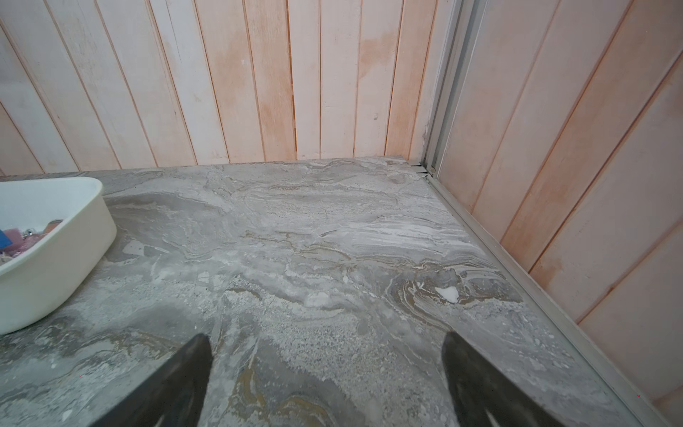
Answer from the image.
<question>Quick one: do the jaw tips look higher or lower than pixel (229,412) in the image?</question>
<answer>higher</answer>
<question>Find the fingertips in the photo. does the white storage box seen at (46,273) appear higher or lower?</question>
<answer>higher</answer>
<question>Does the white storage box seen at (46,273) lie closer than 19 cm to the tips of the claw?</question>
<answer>nope</answer>
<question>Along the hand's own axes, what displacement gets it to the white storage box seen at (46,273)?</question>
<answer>24.8 cm left, 5.2 cm down, 9.9 cm forward</answer>
